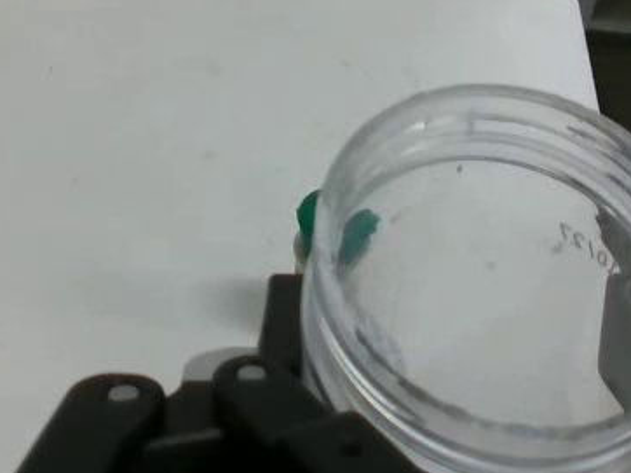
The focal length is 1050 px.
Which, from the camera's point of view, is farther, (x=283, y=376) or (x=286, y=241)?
(x=286, y=241)

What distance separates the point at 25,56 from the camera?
2.441ft

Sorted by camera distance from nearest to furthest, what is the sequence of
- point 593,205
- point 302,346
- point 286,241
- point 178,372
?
1. point 302,346
2. point 593,205
3. point 178,372
4. point 286,241

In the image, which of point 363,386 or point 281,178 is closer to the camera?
point 363,386

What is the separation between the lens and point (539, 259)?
0.20m

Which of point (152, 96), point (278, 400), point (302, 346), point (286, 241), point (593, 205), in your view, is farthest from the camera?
point (152, 96)

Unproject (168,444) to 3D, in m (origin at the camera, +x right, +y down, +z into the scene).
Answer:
(-0.019, 0.027, 0.138)

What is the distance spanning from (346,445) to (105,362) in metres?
0.48

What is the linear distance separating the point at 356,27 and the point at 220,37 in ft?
0.34

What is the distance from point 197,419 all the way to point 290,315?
0.03 meters

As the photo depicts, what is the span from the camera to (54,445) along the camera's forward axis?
0.420 feet

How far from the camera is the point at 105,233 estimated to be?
0.65 meters

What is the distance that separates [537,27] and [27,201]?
1.330 ft

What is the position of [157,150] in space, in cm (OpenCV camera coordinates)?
(-10.5, -5.7, 69.4)

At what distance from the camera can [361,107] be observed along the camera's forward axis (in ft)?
2.42

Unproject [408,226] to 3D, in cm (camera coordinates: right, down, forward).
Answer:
(1.7, -0.2, 19.4)

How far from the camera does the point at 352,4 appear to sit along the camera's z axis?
811 mm

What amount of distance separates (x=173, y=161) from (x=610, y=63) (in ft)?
3.70

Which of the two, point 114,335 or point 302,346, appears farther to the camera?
point 114,335

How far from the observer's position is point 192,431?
142 millimetres

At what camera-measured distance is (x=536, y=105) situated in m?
0.19

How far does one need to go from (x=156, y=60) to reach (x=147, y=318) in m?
0.23

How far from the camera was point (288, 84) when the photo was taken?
2.449ft
